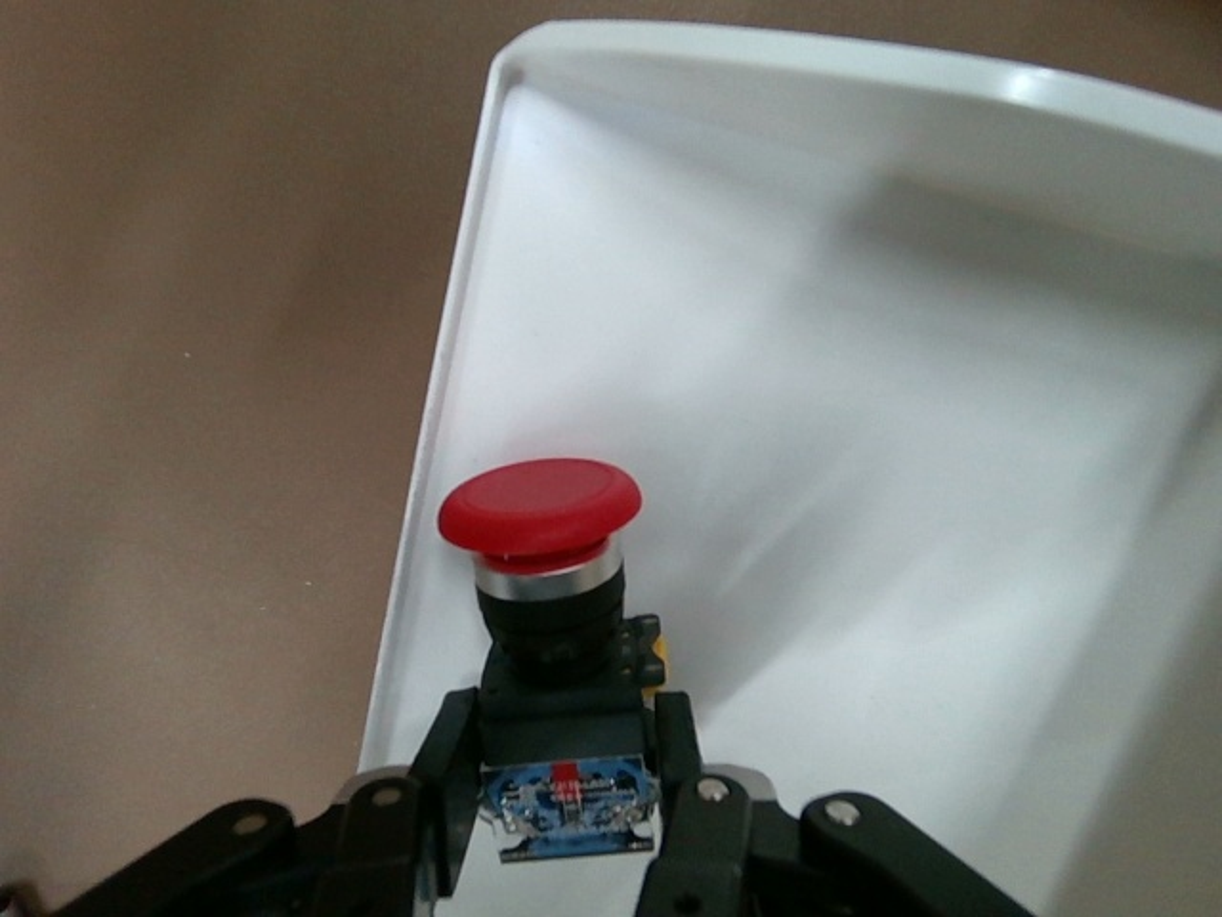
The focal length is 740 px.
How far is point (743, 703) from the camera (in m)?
0.176
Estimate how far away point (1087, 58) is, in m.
0.275
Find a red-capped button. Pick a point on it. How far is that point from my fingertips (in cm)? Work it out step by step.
Where the fingertips would meet: at (566, 730), depth ~ 16.4 cm
Red-capped button: at (545, 507), depth ~ 13.3 cm
Ahead = object depth - fingertip depth = 13.3 - 16.4 = -3.1 cm
Right of the fingertips ~ -0.2 cm
Down from the fingertips ~ -5.2 cm
Total distance = sqrt(ahead**2 + right**2 + down**2) = sqrt((-3.1)**2 + (-0.2)**2 + (-5.2)**2) = 6.1 cm
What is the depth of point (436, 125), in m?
0.281
